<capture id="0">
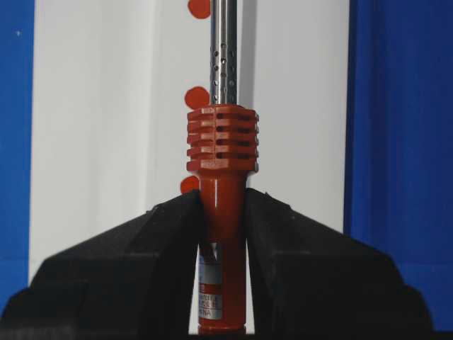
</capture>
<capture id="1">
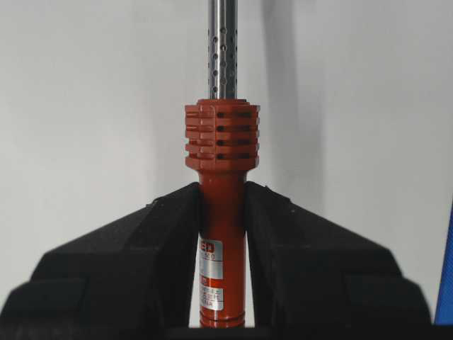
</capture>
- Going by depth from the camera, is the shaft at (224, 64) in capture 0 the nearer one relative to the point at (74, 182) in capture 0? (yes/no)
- yes
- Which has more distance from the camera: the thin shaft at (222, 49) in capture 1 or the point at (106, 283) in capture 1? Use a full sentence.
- In terms of distance to the camera, between the point at (106, 283) in capture 1 and the thin shaft at (222, 49) in capture 1 the larger belongs to the thin shaft at (222, 49) in capture 1.
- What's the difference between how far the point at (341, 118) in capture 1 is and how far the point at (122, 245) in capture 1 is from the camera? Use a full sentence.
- Compared with the point at (122, 245) in capture 1, the point at (341, 118) in capture 1 is farther from the lens by 0.119 metres.
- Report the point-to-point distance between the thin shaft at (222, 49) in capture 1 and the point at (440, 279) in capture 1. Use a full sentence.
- The direct distance between the thin shaft at (222, 49) in capture 1 and the point at (440, 279) in capture 1 works out to 0.170 metres.
